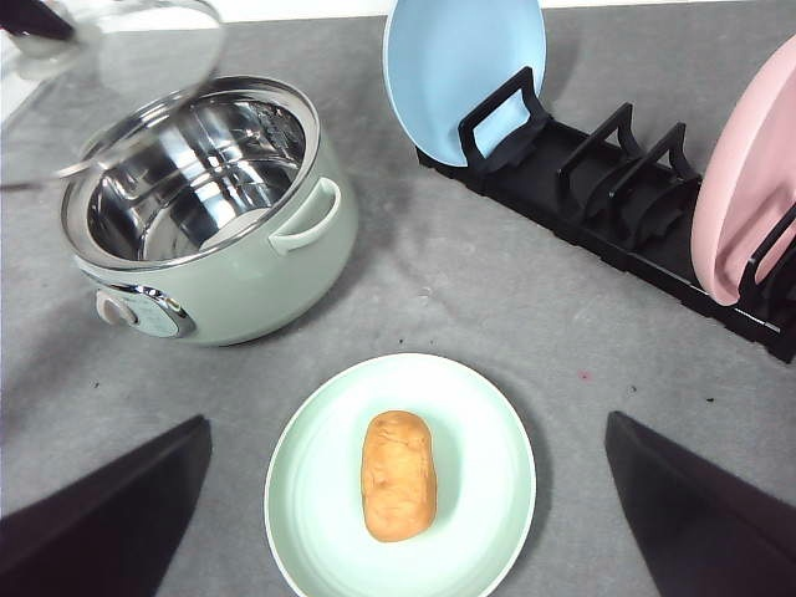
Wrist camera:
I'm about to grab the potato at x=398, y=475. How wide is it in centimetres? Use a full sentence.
The potato at x=398, y=475 measures 5.1 cm across.

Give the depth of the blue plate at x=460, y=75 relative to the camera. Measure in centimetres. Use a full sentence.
The z-distance from the camera to the blue plate at x=460, y=75 is 56.9 cm.

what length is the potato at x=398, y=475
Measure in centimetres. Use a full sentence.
The maximum extent of the potato at x=398, y=475 is roughly 8.8 cm.

